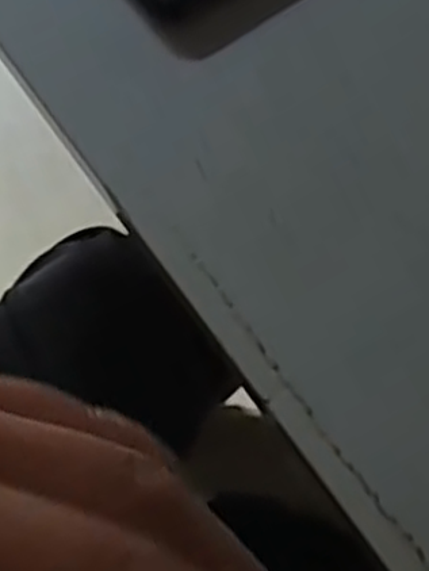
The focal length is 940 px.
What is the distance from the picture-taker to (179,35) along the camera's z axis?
1.237 feet

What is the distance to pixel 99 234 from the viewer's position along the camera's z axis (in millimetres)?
505

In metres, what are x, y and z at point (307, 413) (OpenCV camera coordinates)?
(0.032, 0.044, 0.326)

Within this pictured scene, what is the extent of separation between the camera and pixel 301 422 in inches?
12.82

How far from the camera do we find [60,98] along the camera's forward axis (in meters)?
0.37

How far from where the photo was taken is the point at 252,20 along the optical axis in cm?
38.2

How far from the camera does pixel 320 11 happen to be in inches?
15.18

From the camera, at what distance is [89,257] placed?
503 mm

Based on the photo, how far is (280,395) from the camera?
0.33 metres

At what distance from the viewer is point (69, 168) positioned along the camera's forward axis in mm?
1117
